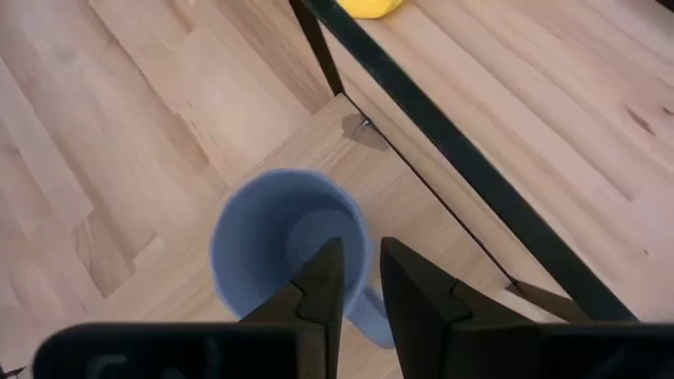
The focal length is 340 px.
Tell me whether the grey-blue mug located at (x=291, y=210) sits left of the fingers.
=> Yes
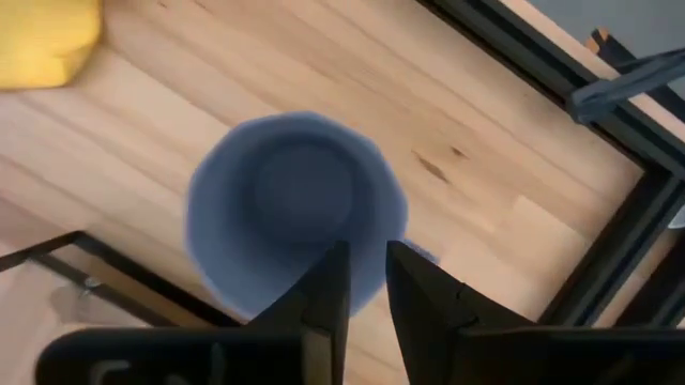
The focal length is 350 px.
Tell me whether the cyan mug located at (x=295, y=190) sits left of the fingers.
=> Yes
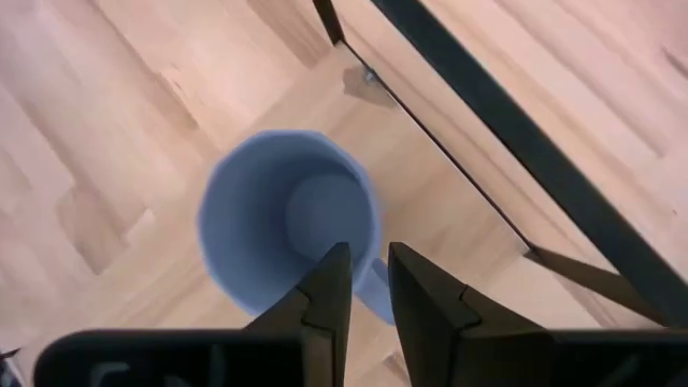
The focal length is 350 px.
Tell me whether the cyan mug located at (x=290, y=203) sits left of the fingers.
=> Yes
